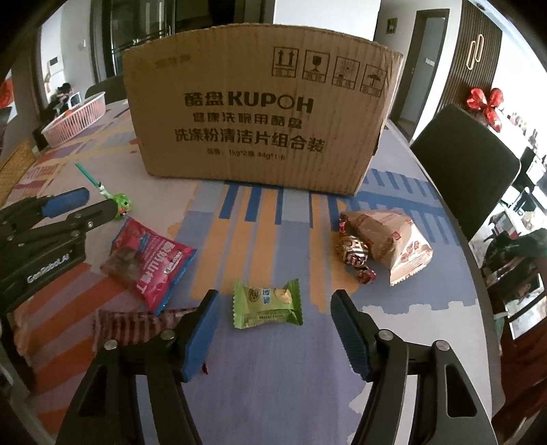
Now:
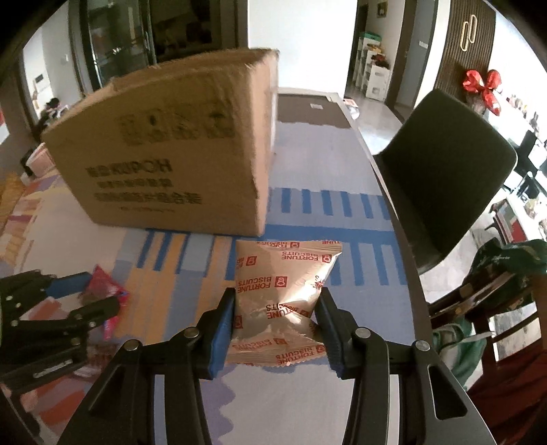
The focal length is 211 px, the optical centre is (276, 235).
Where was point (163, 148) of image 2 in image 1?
[314, 88]
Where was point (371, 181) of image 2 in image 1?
[418, 171]
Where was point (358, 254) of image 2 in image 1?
[425, 220]
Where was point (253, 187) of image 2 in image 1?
[376, 144]
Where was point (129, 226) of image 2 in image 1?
[203, 178]
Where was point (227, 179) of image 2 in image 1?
[358, 131]
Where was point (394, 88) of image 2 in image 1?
[398, 103]
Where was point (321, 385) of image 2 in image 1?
[429, 323]
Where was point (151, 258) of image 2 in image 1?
[240, 209]
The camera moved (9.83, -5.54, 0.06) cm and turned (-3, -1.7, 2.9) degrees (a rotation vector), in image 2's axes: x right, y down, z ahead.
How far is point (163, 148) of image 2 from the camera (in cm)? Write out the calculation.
In image 1: (314, 88)
Lens distortion: too large to triangulate
Depth by eye ≈ 11.5 cm
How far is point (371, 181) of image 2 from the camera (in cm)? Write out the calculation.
In image 1: (418, 171)
Lens distortion: too large to triangulate
Depth by eye ≈ 25.4 cm
